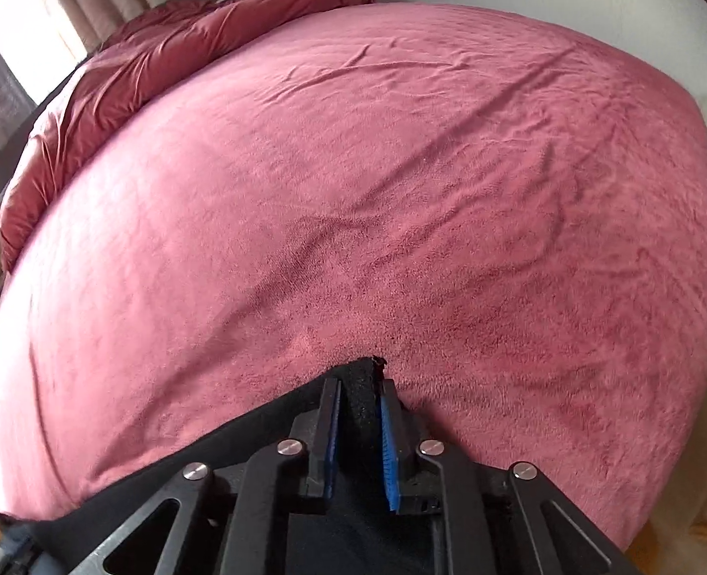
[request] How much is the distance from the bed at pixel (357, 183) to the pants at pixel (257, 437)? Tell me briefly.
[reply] roughly 179 mm
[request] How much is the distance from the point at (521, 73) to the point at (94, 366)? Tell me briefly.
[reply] roughly 549 mm
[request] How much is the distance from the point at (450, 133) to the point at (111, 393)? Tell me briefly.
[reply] roughly 342 mm
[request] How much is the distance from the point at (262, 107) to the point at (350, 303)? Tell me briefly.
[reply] roughly 301 mm
